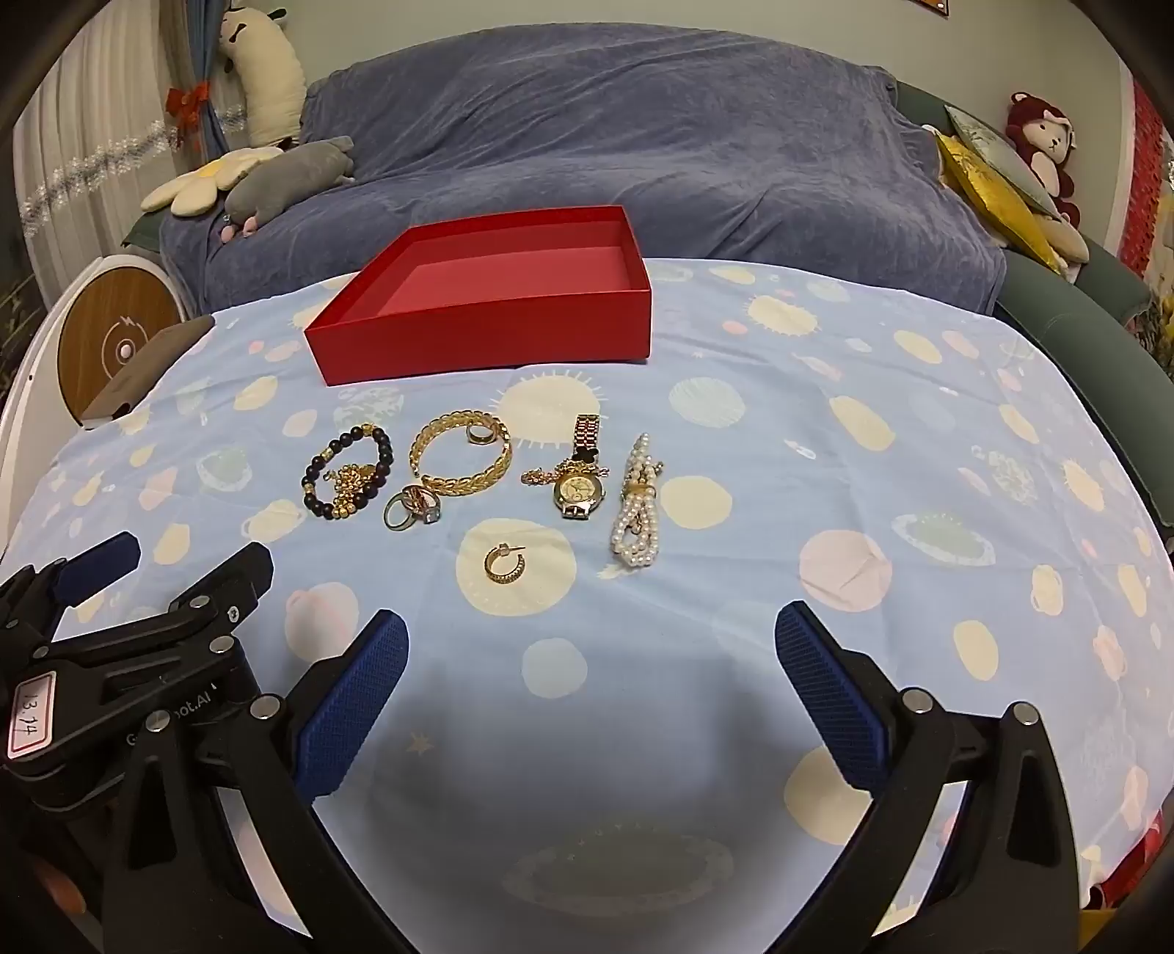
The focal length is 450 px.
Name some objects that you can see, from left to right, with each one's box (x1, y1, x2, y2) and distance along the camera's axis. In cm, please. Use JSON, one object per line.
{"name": "gray plush toy", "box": [221, 136, 354, 242], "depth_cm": 85.5}
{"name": "black bead bracelet", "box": [302, 423, 394, 520], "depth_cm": 22.4}
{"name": "red box", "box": [305, 206, 651, 385], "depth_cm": 38.1}
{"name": "gold ring", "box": [383, 485, 440, 532], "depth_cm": 21.0}
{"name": "gold bangle", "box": [409, 409, 512, 496], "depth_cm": 25.6}
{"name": "gold wristwatch", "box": [522, 415, 608, 520], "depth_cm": 21.3}
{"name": "pearl bracelet", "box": [610, 434, 663, 568], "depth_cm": 20.1}

